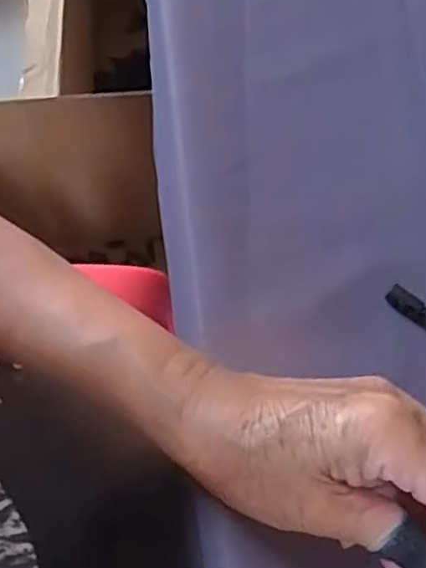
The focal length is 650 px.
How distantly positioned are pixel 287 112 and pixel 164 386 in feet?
0.58

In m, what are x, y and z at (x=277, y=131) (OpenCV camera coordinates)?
(0.033, -0.077, 0.354)

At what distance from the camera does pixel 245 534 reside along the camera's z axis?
28.6 cm

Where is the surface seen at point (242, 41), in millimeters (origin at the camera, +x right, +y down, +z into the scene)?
(15, -131, 380)

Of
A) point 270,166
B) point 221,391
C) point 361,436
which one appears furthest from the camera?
point 270,166

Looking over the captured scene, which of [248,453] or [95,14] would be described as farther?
[95,14]

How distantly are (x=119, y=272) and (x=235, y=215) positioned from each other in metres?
0.07

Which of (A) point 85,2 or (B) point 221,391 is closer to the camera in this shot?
(B) point 221,391

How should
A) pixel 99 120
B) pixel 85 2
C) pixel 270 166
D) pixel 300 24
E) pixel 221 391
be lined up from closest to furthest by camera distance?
pixel 221 391
pixel 270 166
pixel 300 24
pixel 99 120
pixel 85 2

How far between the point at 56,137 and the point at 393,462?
0.53 metres

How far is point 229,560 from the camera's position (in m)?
0.28

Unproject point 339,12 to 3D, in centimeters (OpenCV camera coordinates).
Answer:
(6.9, -14.8, 38.7)

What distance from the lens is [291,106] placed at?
361mm

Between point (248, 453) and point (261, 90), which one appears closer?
point (248, 453)

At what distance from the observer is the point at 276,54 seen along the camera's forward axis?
0.37 metres

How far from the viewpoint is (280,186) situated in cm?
34.2

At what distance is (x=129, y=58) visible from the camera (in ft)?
3.47

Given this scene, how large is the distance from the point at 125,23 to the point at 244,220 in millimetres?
771

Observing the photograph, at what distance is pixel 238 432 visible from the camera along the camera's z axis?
23.7cm

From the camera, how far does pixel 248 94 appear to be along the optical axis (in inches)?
14.36

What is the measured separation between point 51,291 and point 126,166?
0.44 metres

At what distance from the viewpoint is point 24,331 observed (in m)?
0.27

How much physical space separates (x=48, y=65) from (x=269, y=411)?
70.4 centimetres
